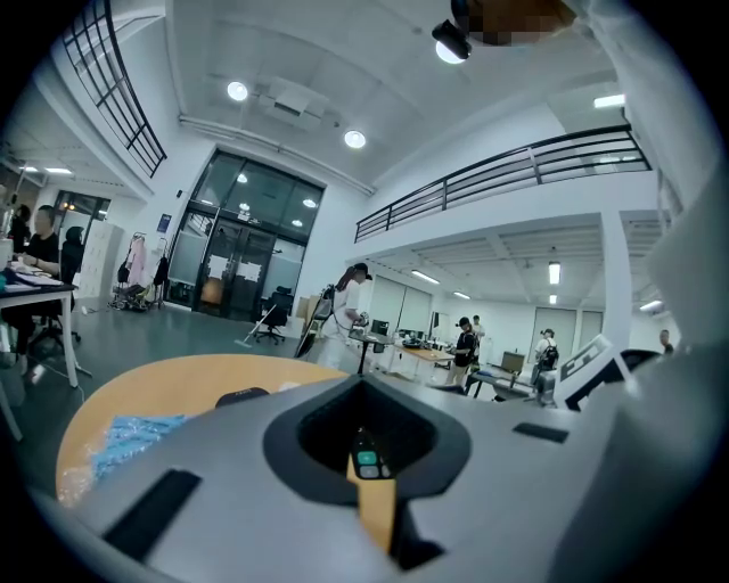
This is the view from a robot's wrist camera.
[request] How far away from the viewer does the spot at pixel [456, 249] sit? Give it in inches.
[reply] About 118.0 in.
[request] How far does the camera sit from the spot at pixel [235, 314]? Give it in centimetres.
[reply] About 361.1 cm.
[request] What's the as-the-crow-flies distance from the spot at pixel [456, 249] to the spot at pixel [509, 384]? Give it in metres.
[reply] About 2.434 m.
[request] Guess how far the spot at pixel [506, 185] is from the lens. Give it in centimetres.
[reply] About 177.7 cm.
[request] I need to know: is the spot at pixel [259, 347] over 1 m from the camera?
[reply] Yes.
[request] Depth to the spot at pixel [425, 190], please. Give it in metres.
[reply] About 3.035 m.
